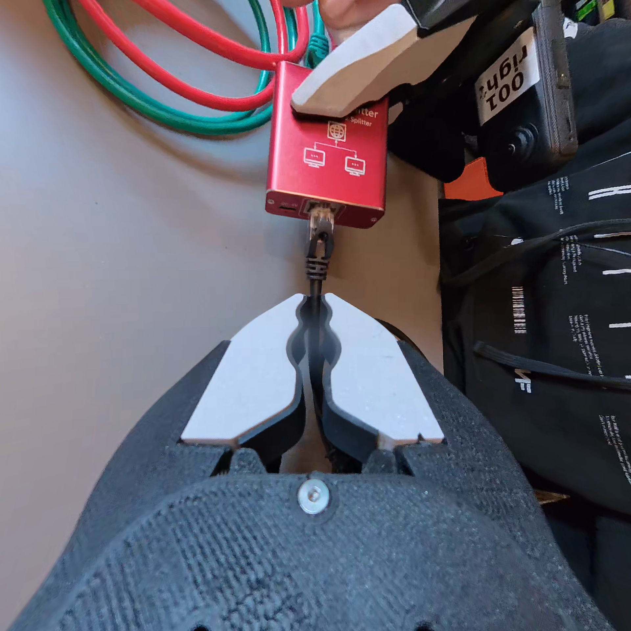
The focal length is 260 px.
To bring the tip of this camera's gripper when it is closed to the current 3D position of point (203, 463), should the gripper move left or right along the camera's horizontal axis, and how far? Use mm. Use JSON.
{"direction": "left", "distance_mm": 25}

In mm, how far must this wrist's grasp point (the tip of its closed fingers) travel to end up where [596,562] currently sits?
315

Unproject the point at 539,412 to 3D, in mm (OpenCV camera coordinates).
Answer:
(215, 93, 254)

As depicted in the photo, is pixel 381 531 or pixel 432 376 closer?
pixel 381 531

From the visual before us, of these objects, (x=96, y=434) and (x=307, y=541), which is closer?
(x=307, y=541)

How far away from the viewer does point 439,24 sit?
0.11 meters

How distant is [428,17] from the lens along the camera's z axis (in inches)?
4.17

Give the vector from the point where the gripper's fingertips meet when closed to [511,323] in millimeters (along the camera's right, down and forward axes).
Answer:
(202, 18, 128)

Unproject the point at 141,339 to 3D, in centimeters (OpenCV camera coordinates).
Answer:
(-8.5, 1.2, 12.9)

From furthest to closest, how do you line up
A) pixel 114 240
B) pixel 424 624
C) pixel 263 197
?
pixel 263 197 → pixel 114 240 → pixel 424 624

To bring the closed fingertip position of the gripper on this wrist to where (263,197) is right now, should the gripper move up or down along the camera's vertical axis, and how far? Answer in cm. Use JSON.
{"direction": "up", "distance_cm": 7.0}

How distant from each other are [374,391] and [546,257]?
295 mm

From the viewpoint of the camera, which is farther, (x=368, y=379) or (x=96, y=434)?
(x=96, y=434)

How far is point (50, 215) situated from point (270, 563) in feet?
0.50

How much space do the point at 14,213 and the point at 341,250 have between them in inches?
7.08

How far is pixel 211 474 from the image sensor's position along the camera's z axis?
0.06 m

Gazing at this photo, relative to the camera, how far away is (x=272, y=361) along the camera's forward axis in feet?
0.28

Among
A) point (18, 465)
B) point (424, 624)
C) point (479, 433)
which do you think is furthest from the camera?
point (18, 465)

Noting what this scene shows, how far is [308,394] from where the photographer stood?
0.598 feet

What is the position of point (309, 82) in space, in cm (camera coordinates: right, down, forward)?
(-0.3, -9.9, 11.2)

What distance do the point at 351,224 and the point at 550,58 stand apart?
0.487ft

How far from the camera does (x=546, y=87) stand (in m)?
0.15

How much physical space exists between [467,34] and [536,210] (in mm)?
215

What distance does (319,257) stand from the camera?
13.0cm

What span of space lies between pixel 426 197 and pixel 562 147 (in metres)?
0.15

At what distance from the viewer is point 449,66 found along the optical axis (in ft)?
0.49

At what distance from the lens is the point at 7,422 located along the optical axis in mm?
101
